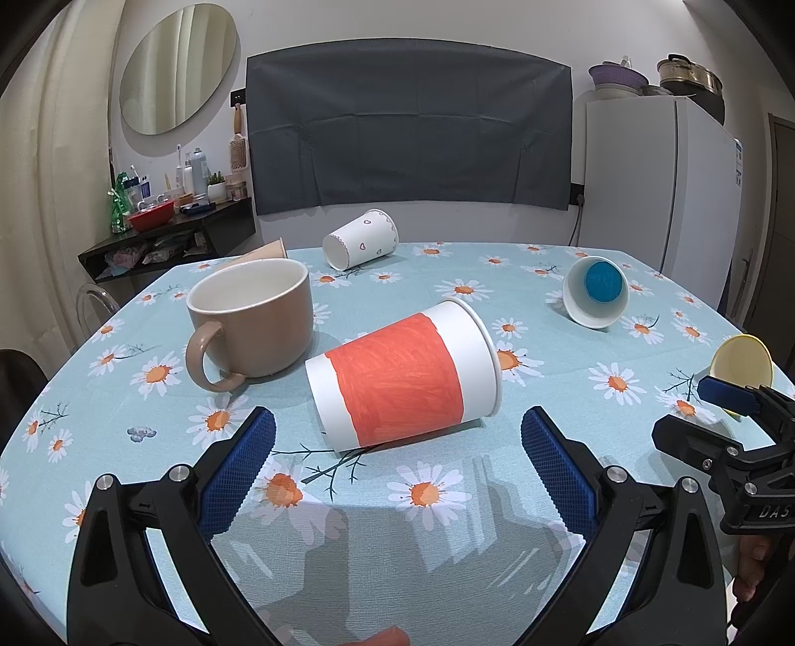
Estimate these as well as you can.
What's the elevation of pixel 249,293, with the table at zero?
1.7 inches
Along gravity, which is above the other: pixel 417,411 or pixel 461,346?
pixel 461,346
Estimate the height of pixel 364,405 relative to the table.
1.7 inches
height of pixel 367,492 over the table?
0.0 inches
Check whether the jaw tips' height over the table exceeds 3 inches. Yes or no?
no
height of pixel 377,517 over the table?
0.0 inches
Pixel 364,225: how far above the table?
2.3 inches
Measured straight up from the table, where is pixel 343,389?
1.9 inches
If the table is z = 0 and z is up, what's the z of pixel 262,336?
1.7 inches
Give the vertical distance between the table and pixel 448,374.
2.0 inches
